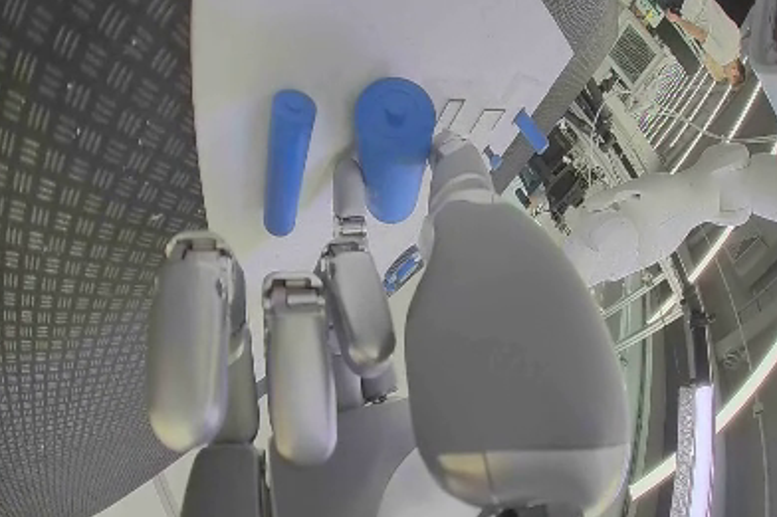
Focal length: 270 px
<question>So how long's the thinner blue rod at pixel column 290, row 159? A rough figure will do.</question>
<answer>About 5 centimetres.</answer>
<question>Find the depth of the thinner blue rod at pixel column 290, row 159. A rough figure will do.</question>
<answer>About 8 centimetres.</answer>
